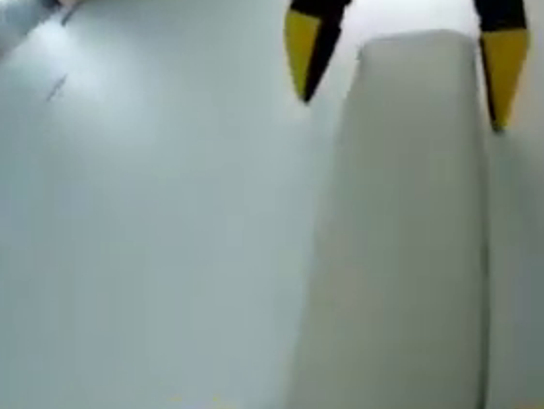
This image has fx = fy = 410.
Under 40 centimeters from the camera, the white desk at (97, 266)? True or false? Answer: True
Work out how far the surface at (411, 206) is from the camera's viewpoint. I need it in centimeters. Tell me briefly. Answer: From where the picture was taken, the surface at (411, 206) is about 12.6 centimeters away.
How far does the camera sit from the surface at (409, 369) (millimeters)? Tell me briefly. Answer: The surface at (409, 369) has a depth from the camera of 98 millimeters.
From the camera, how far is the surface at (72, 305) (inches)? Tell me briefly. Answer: Relative to the camera, the surface at (72, 305) sits at a depth of 8.3 inches.
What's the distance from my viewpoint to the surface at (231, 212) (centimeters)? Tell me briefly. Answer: In camera coordinates, the surface at (231, 212) has a depth of 19.7 centimeters.
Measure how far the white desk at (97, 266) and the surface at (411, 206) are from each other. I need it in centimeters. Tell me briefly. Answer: Going straight from the white desk at (97, 266) to the surface at (411, 206) covers 17.7 centimeters.
